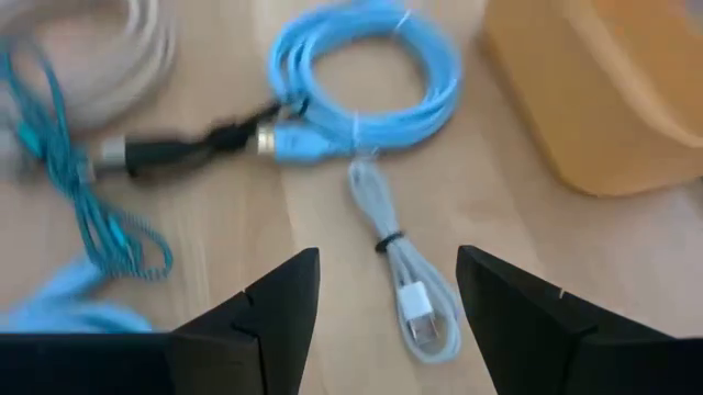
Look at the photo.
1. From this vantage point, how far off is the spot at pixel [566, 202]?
0.235 meters
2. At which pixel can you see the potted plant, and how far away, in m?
potted plant not visible
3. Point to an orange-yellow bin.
[605, 88]
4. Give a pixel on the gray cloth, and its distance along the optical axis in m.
no gray cloth in view
